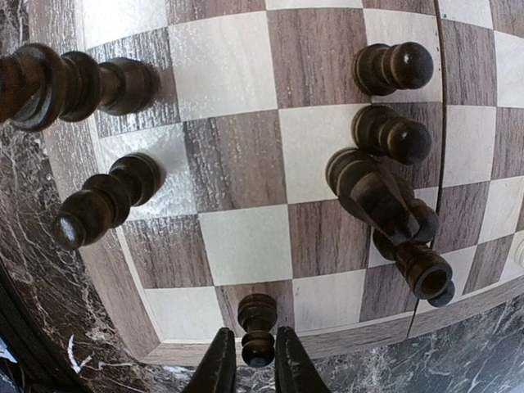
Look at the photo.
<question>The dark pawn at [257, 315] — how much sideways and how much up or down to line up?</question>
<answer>right: 0.1 cm, up: 0.6 cm</answer>
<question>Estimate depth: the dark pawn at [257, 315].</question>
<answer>about 9.7 cm</answer>
